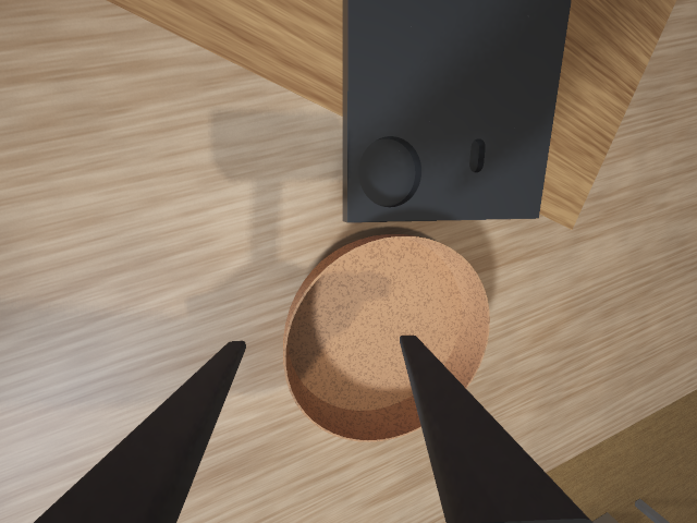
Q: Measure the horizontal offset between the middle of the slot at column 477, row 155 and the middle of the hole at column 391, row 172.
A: roughly 6.3 cm
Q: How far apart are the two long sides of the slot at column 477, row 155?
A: roughly 1.1 cm
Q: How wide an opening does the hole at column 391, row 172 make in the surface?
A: roughly 4.2 cm
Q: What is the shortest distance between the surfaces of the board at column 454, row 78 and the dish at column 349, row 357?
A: roughly 0.8 cm
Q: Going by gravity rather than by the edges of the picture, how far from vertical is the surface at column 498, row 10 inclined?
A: roughly 90 deg
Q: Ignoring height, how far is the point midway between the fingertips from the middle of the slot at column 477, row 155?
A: roughly 14.6 cm
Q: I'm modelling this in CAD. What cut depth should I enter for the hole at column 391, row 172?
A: roughly 0.8 cm
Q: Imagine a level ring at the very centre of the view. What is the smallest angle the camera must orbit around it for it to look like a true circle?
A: roughly 20 deg
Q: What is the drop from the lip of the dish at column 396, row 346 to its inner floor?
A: roughly 2.6 cm
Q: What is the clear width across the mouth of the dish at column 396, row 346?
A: roughly 14.0 cm
